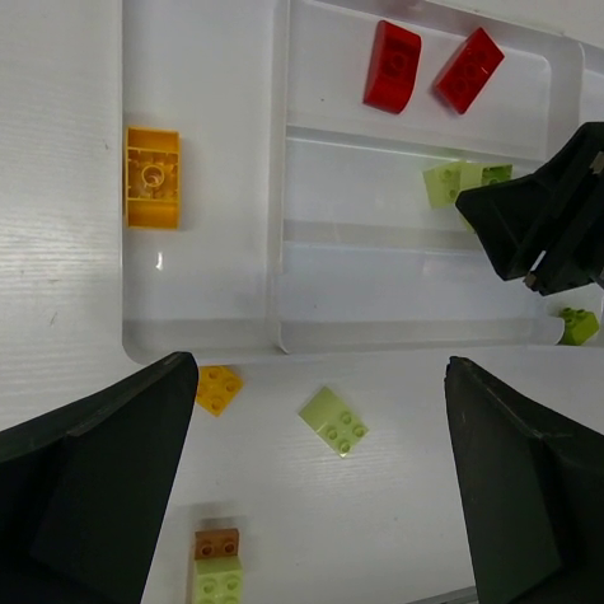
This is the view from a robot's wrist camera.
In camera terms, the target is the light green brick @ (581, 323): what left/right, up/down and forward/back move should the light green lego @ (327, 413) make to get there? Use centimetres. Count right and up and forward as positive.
23.4, 6.9, 6.7
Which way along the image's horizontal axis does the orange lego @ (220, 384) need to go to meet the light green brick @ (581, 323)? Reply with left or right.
right
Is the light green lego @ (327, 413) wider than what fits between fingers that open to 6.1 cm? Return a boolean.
false
